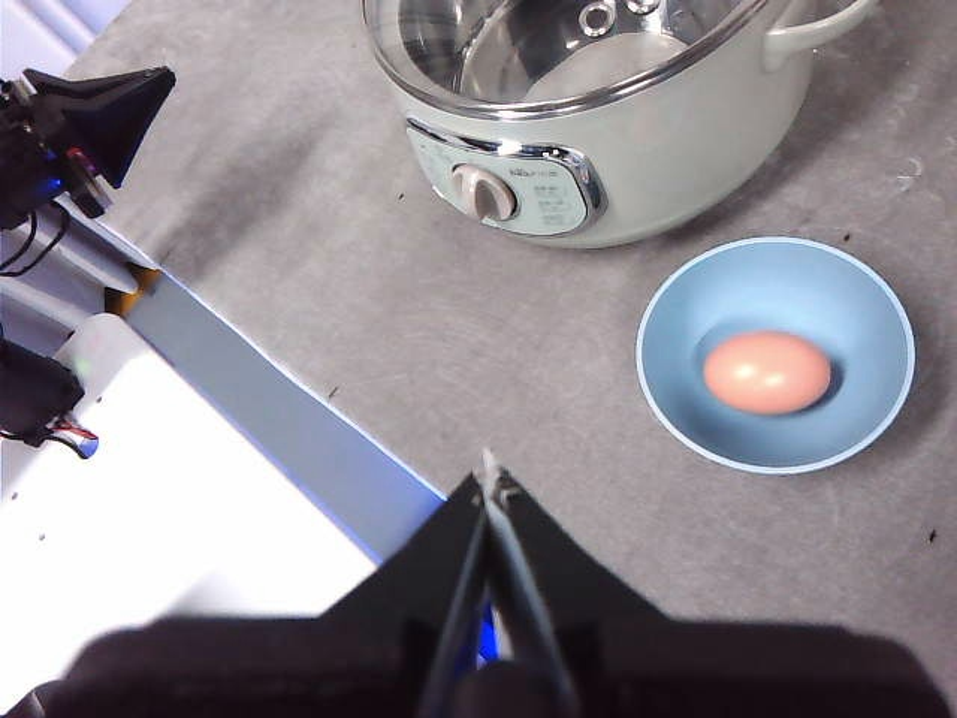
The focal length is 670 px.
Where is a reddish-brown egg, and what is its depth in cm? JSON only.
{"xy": [769, 371], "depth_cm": 33.2}
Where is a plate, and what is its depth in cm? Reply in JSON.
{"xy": [673, 374], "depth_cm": 35.9}
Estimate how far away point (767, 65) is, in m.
0.322
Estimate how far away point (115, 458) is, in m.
0.510
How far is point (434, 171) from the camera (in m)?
0.392
